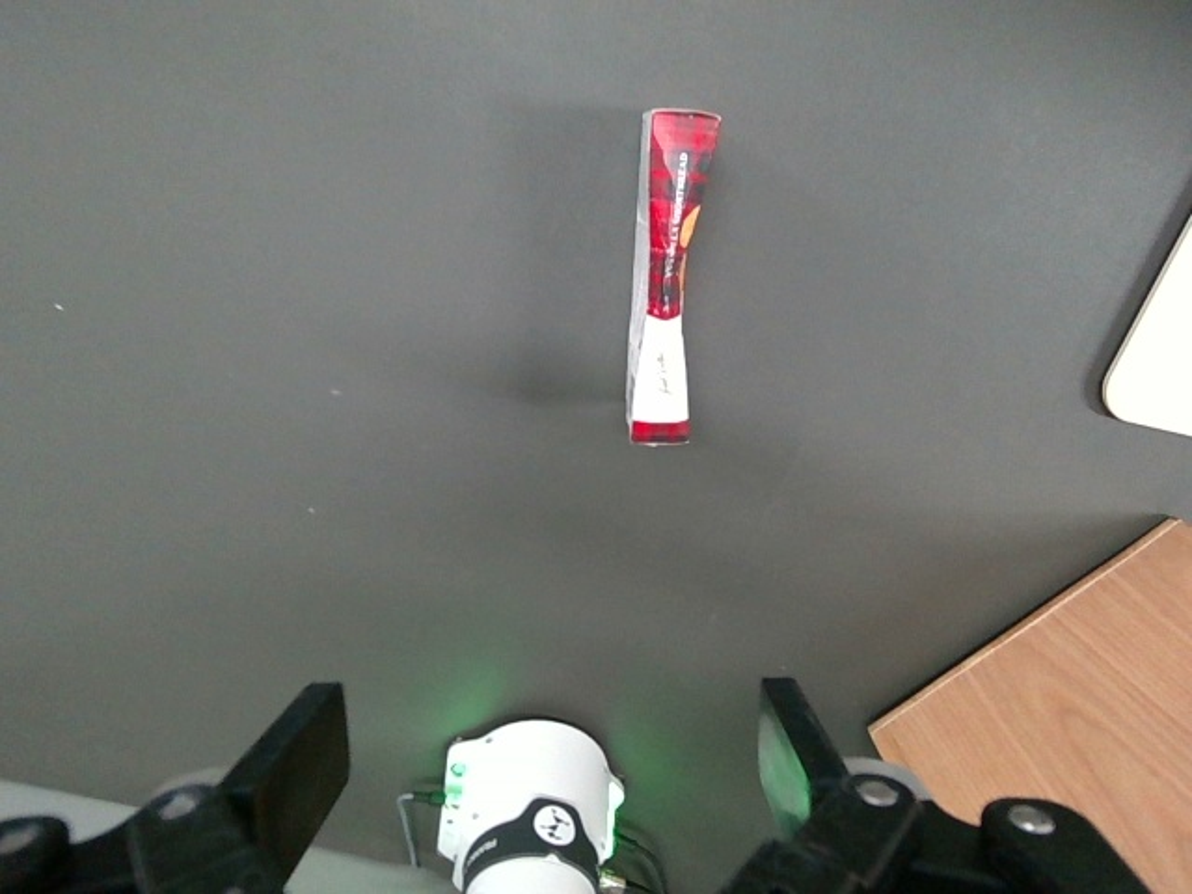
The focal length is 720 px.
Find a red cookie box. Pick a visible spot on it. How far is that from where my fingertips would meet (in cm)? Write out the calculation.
Where the fingertips would meet: at (547, 688), depth ~ 16.3 cm
Red cookie box: at (663, 280), depth ~ 44.8 cm
Forward = object depth - fingertip depth = 44.8 - 16.3 = 28.5 cm
Right of the fingertips ~ 5.1 cm
Down from the fingertips ~ -16.2 cm
Total distance = sqrt(forward**2 + right**2 + down**2) = sqrt(28.5**2 + 5.1**2 + (-16.2)**2) = 33.2 cm
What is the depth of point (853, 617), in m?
0.690
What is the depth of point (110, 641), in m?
0.675
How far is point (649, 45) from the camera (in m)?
0.493
